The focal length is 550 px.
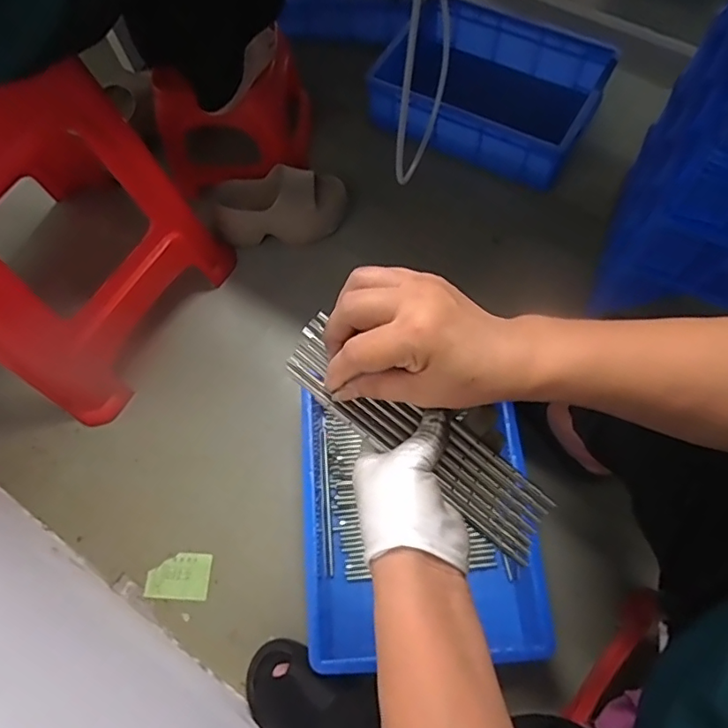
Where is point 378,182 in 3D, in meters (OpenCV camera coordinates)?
(0.026, -0.338, 1.019)

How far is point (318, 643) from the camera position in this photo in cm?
67.4

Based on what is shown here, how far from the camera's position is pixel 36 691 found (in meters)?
0.457

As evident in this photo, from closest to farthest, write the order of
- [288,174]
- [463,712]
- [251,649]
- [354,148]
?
1. [463,712]
2. [251,649]
3. [288,174]
4. [354,148]

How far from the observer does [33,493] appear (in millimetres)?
846

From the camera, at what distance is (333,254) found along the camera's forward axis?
100.7 cm

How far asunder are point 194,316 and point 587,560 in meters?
0.743

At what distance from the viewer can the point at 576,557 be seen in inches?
30.80

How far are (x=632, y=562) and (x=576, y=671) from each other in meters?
0.170

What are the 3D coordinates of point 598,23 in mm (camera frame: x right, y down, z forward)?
(441, -640, 1034)

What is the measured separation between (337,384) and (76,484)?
0.687 meters

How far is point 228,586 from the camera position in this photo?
0.800 m

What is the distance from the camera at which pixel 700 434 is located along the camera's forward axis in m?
0.362

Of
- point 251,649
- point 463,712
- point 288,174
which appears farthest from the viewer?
point 288,174

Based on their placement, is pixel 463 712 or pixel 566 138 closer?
pixel 463 712

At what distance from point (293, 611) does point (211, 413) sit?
0.339m

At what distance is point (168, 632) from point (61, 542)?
214 mm

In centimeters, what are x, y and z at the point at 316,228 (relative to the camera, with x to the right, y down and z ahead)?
(-8.8, -24.9, 100.3)

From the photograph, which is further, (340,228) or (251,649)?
(340,228)

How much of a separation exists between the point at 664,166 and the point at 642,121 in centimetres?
63.5

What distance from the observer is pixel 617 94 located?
4.071ft

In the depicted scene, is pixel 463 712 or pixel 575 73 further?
pixel 575 73

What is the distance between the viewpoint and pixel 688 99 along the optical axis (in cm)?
77.6
